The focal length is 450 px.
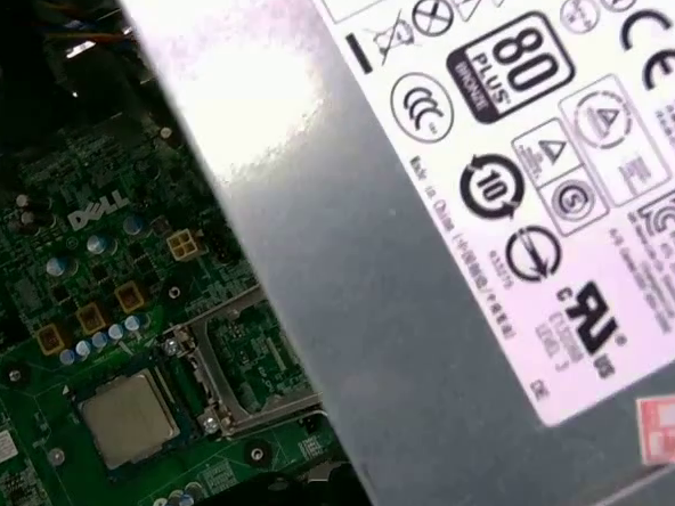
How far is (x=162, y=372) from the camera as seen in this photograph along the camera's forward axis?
188 mm

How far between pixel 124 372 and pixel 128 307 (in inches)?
1.11

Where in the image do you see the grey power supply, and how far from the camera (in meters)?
(489, 200), 0.048 meters

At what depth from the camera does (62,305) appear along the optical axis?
0.19m

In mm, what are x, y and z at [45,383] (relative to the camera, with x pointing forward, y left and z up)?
(191, 124, -56)

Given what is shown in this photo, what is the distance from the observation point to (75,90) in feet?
0.54

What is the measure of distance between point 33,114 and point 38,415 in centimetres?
13.0

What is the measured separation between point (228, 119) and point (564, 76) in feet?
0.12

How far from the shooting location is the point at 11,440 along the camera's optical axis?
19.0cm

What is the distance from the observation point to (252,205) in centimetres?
4.8

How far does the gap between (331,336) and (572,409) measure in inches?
1.05

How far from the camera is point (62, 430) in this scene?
190 mm

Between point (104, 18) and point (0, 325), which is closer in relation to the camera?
point (104, 18)

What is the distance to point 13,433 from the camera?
191mm

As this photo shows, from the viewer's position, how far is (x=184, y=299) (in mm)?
192

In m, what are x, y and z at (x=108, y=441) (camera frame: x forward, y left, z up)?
(0.184, 0.094, -0.077)

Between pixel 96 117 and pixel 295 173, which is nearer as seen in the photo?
pixel 295 173

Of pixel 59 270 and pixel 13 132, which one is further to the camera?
pixel 59 270
